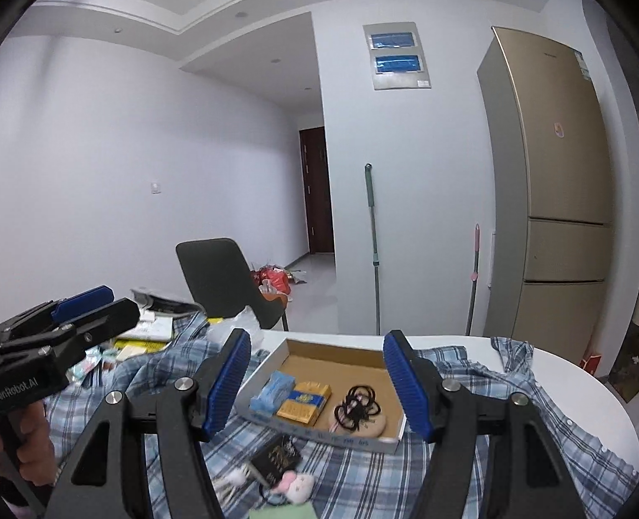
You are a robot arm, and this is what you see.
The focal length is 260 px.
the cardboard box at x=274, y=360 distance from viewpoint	0.43 meters
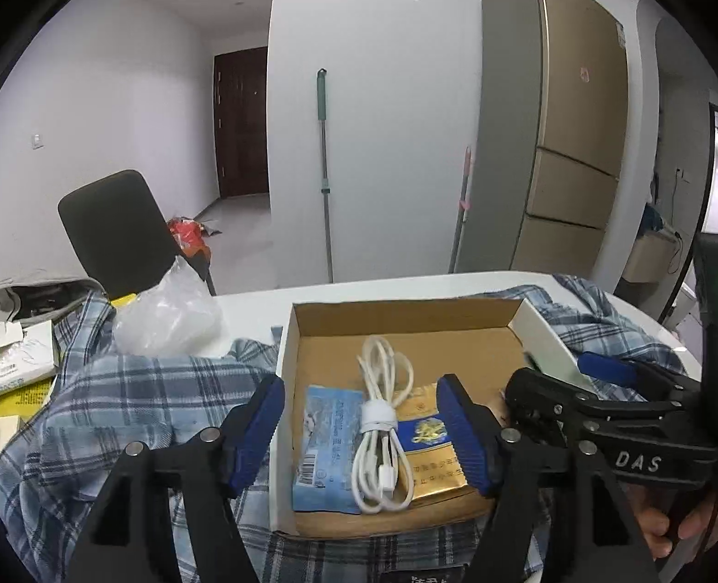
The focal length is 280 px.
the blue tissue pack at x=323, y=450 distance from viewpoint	0.14 meters
